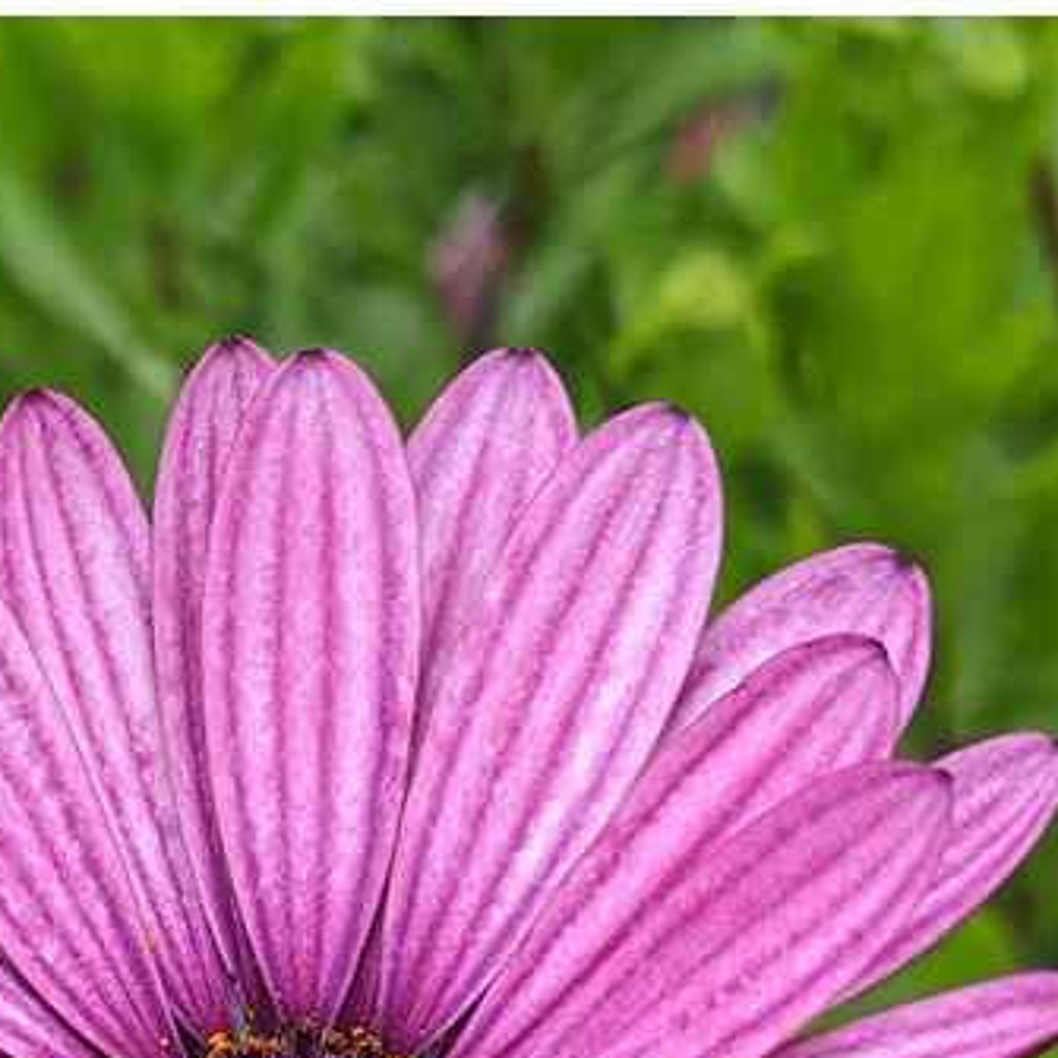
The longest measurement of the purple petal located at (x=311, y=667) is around 2.6 centimeters.
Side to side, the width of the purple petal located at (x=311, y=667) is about 0.8 centimeters.
